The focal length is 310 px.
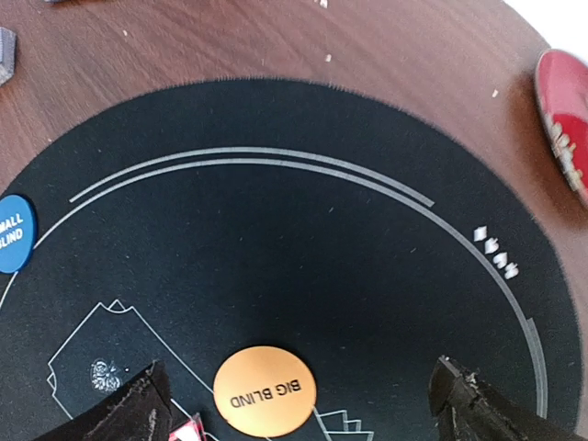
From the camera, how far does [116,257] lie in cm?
14.1

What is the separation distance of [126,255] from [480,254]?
192 millimetres

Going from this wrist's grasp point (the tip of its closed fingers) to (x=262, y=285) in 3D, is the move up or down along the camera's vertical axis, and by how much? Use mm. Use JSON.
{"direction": "up", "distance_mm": 23}

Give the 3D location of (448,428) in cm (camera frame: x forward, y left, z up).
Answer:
(7.6, -4.8, -6.7)

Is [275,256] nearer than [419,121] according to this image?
Yes

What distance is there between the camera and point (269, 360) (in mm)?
137

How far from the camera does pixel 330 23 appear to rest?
180 millimetres

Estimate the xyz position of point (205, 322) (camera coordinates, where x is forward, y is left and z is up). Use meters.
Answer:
(0.139, 0.045, -0.050)

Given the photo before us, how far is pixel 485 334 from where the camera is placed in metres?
0.147

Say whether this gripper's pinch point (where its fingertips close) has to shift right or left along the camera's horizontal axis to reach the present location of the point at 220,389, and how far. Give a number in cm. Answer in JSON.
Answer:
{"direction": "left", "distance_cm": 4.0}

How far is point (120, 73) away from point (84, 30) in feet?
0.233

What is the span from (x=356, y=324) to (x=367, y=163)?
0.082m

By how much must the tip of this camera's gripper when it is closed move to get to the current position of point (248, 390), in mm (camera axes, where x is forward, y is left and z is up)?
(41, 26, -28)

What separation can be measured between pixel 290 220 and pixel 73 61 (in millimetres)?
195

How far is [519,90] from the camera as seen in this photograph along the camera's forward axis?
186 millimetres

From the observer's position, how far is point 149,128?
6.12 inches

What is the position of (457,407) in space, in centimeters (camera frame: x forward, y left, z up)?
(7.4, -4.8, -5.8)

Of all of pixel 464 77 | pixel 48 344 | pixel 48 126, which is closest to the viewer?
pixel 48 344

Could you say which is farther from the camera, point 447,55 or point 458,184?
point 447,55

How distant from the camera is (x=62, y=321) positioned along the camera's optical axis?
0.132 m

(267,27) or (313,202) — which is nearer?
(313,202)

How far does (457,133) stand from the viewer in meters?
0.171

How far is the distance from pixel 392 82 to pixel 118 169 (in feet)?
0.552

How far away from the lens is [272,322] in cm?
14.2

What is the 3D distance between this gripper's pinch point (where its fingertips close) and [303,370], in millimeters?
48

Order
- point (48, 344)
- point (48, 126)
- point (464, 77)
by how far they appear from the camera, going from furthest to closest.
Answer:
point (464, 77), point (48, 126), point (48, 344)

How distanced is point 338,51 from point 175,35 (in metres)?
0.108
